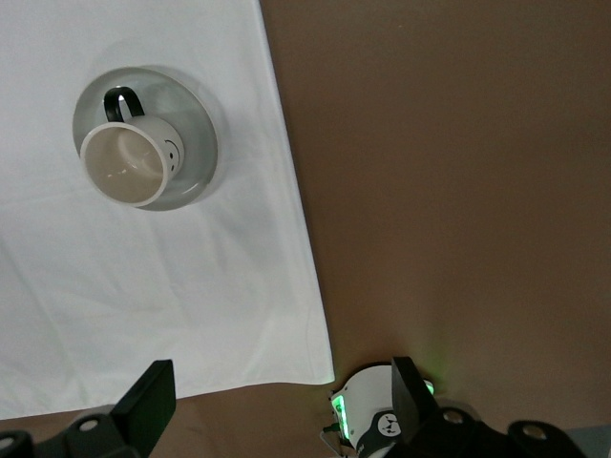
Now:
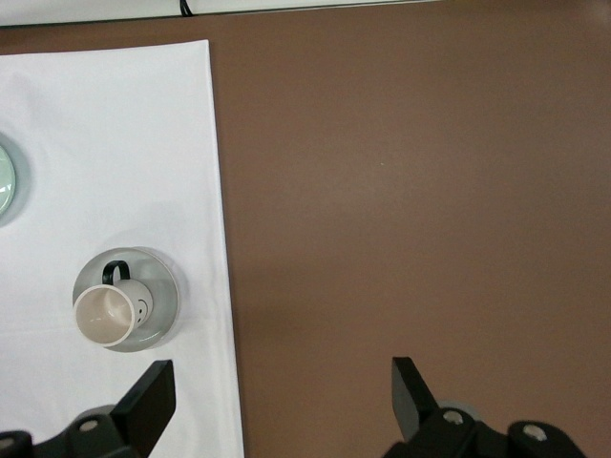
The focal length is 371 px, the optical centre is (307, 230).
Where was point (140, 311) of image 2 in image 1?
[171, 156]
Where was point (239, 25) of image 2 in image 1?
out of view
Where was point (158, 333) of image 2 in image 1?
[200, 183]
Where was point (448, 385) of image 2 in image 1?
[569, 209]
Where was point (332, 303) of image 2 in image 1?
[426, 119]
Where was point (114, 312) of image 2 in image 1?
[135, 162]
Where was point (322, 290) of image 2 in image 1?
[412, 101]
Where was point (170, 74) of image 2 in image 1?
out of view
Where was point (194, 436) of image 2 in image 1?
[264, 292]
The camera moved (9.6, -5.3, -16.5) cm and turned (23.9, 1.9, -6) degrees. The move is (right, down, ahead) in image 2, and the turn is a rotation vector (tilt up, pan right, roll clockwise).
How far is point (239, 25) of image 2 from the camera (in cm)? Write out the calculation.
Match in image 1: out of view, so can't triangulate
Estimated depth ≈ 63.7 cm
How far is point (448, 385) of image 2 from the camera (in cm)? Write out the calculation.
Match in image 1: (569, 209)
Lens distortion: small
With the camera's turn undone = (569, 209) rotated by (-23.9, -1.9, 6) degrees = (564, 398)
Parallax in x = 564 - 448 = 116 px
Pixels from centre = 564 - 307 = 257 px
Depth = (focal length × move right - pixels from centre × move ahead) / parallax = (371 × 9.6 - 257 × (-16.5)) / 116 = (3561.6 - (-4240.5)) / 116 = 7802.1 / 116 = 67.3 cm
